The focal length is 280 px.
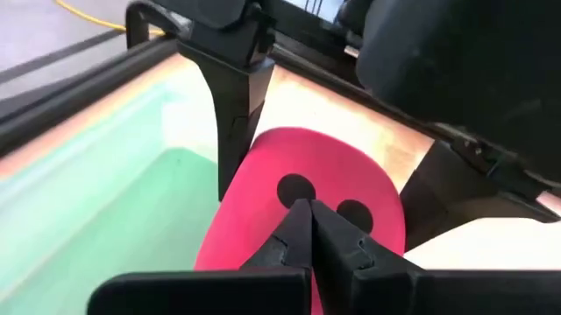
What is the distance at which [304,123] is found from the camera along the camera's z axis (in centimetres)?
33.9

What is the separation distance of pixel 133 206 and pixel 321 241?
0.569 ft

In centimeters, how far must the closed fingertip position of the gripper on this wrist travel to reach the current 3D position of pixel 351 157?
3.2

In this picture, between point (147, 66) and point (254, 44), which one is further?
point (147, 66)

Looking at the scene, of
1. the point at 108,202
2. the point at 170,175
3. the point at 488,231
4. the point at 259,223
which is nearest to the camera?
the point at 259,223

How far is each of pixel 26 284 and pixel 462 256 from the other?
34.0cm

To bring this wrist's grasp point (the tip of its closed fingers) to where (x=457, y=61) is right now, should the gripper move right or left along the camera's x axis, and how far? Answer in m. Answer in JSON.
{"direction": "right", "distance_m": 0.018}

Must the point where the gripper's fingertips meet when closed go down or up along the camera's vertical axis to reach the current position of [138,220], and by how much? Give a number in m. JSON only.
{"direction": "down", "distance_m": 0.023}

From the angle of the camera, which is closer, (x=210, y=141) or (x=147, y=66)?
(x=210, y=141)

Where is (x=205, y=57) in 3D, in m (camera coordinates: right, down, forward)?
(-0.025, -0.033, 0.090)

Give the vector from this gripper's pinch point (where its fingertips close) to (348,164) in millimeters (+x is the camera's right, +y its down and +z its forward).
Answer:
(18, -17, 13)

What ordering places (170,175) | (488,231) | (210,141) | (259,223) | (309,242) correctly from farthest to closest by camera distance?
1. (488,231)
2. (210,141)
3. (170,175)
4. (259,223)
5. (309,242)

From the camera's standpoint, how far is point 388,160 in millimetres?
342

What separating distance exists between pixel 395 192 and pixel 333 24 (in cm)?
7.6

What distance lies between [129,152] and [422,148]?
1.149ft

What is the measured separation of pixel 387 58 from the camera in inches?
2.06

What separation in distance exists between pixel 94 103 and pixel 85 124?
28 millimetres

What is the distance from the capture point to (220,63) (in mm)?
91

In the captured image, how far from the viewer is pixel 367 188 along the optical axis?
0.396 feet

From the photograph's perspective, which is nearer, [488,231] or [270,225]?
[270,225]

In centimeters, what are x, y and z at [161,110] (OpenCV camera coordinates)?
(-12.0, -5.0, 28.1)

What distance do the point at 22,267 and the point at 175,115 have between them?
6.57 inches

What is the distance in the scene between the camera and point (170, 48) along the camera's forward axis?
0.341 meters

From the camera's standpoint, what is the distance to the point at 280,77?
1.289ft

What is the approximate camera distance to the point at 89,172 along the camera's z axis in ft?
0.704

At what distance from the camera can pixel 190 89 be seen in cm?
31.6

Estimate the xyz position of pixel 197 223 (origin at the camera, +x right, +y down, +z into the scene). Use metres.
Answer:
(-0.064, 0.047, 0.214)
